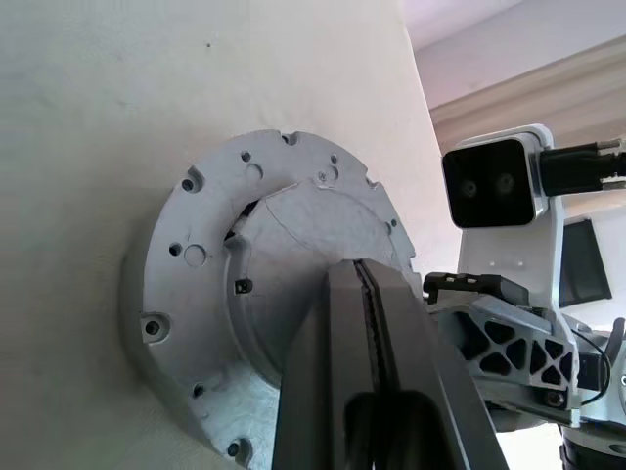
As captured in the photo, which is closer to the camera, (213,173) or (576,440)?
(213,173)

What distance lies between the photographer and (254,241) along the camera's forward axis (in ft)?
0.325

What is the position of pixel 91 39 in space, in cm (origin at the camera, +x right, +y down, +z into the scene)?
(-6.8, -6.1, 11.7)

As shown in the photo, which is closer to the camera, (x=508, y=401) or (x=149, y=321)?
(x=149, y=321)

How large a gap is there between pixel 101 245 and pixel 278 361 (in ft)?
0.199

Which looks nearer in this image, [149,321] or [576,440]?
[149,321]

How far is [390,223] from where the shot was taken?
141mm

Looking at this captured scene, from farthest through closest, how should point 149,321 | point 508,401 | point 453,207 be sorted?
point 453,207, point 508,401, point 149,321

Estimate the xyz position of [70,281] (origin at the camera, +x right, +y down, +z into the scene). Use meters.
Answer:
(-0.063, 0.012, 0.101)

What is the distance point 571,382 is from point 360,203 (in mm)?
86

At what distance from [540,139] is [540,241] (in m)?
0.043

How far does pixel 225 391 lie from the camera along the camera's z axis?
9.6cm

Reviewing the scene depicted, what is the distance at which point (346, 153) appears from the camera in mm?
137

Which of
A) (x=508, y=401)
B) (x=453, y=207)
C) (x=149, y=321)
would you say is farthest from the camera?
(x=453, y=207)

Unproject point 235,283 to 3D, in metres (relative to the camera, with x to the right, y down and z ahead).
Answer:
(-0.019, 0.011, 0.097)

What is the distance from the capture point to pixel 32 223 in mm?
95

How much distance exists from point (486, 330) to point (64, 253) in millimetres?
120

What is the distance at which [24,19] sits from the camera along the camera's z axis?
10.2 cm

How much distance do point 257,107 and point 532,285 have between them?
0.150 metres

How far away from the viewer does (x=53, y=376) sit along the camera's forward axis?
93 mm

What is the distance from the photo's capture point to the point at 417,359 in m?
0.062

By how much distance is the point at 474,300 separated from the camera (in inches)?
4.68
